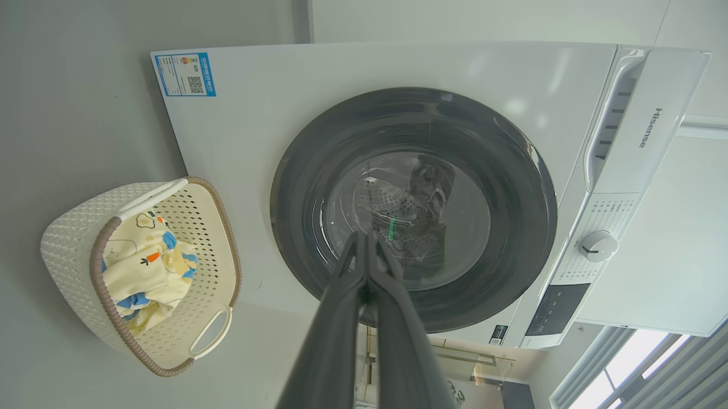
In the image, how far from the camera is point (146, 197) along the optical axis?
0.345 m

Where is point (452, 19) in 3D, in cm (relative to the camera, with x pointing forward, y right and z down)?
(75.8, 24.6, -48.9)

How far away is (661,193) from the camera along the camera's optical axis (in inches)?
34.72

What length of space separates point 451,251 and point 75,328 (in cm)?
60.8

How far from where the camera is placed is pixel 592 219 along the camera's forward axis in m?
0.432

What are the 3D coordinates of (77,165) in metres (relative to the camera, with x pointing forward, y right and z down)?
(0.375, -0.394, -0.046)

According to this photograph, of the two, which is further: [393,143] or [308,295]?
[308,295]

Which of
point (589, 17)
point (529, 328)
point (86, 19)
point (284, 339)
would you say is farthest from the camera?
point (284, 339)

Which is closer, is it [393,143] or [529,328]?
[393,143]

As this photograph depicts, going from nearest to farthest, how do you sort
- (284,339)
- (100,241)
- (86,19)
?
(100,241), (86,19), (284,339)

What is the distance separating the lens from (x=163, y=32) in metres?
0.492

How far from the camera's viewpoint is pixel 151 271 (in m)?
0.389

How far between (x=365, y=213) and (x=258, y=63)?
0.315 metres

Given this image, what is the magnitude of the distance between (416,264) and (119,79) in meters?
0.601

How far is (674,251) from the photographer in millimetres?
958

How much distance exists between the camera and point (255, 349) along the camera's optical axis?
0.922 m

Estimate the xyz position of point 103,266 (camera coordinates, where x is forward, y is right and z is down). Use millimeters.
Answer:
(358, -339, 90)

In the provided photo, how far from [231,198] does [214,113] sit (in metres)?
0.164

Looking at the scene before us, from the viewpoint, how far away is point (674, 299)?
1.047 meters

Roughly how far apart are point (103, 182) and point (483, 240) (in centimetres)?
61.5

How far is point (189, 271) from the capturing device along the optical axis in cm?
45.9

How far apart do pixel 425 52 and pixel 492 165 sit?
0.187m

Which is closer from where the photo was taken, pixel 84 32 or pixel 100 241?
pixel 100 241
